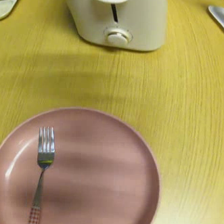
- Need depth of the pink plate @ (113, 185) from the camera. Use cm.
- Seen from the camera, the pink plate @ (113, 185) lies at a depth of 25.2cm.
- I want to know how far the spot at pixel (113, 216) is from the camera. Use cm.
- Relative to the camera, the spot at pixel (113, 216) sits at a depth of 23.6cm.
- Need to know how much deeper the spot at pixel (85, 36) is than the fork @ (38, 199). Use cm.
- Taking the fork @ (38, 199) as the reference, the spot at pixel (85, 36) is farther away by 8.8cm.
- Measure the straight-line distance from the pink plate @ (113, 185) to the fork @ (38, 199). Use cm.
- Going straight from the pink plate @ (113, 185) to the fork @ (38, 199) covers 9.7cm.
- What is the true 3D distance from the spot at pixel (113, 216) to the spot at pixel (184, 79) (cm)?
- The distance separating the spot at pixel (113, 216) and the spot at pixel (184, 79) is roughly 23.1cm.
